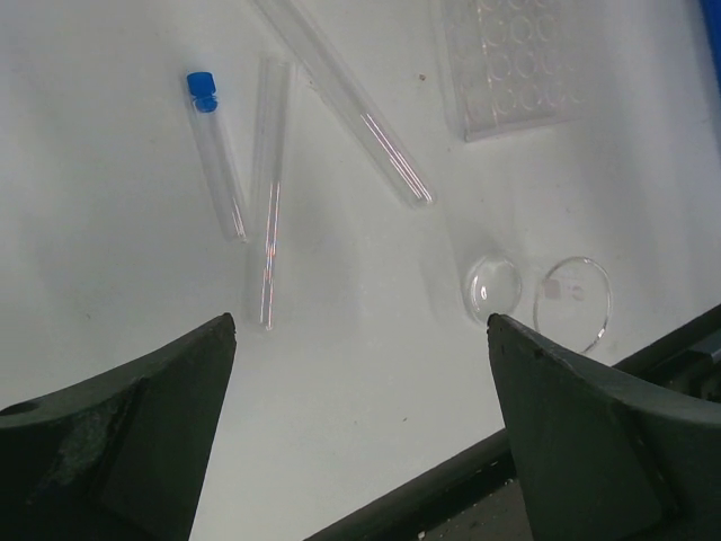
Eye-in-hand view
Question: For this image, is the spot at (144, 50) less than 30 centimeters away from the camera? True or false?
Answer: True.

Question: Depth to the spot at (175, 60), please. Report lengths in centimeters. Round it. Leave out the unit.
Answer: 22

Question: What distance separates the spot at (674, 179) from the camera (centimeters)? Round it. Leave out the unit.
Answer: 36

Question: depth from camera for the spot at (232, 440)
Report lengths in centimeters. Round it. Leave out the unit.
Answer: 25

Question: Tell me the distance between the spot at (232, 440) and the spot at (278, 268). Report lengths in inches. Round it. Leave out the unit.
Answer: 4

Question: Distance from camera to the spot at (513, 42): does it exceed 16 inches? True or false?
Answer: False.

